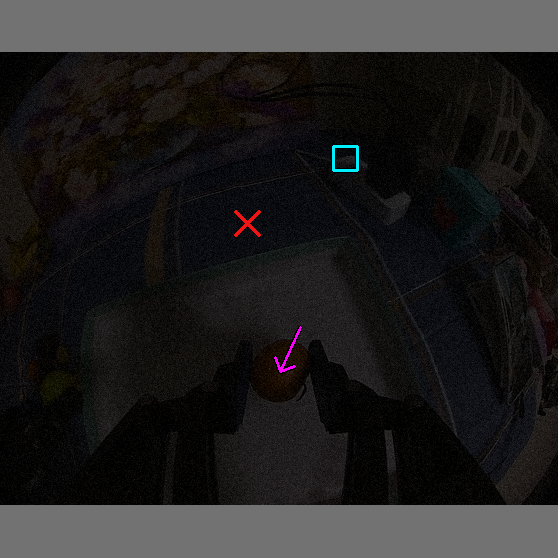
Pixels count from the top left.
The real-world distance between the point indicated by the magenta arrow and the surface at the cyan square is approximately 28.4 cm.
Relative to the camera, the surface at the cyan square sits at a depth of 24.7 cm.
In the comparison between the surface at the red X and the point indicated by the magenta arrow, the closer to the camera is the point indicated by the magenta arrow.
